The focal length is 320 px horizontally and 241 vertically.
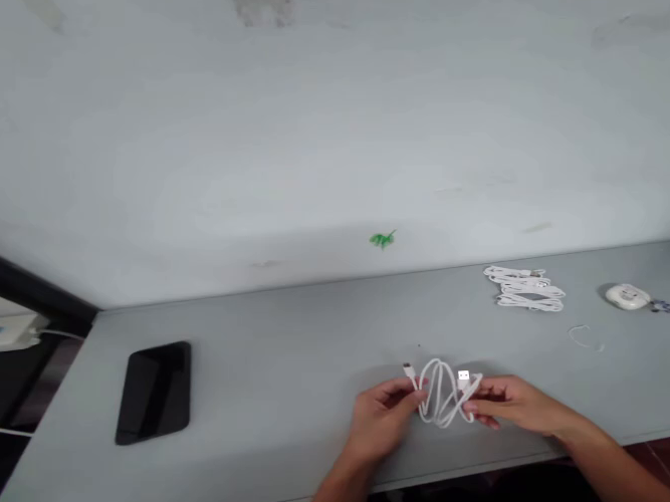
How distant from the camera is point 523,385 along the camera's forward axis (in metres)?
0.310

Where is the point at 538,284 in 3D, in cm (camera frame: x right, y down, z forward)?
(34.5, 7.1, 49.0)

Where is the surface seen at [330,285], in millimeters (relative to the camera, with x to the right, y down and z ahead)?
(-5, 80, 568)

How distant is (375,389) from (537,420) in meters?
0.183

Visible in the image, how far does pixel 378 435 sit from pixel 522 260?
45.6cm

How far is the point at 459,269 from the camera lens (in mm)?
550

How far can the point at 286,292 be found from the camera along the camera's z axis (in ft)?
1.863

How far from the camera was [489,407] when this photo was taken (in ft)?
0.988

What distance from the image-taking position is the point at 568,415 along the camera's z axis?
27.5cm

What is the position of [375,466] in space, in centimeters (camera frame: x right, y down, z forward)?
(3.9, 29.9, 29.5)

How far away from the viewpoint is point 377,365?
0.437 m

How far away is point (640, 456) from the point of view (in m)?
0.715

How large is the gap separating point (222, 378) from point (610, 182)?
29.74 inches

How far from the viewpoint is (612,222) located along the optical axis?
1.699 feet

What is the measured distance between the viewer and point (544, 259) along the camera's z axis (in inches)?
21.33
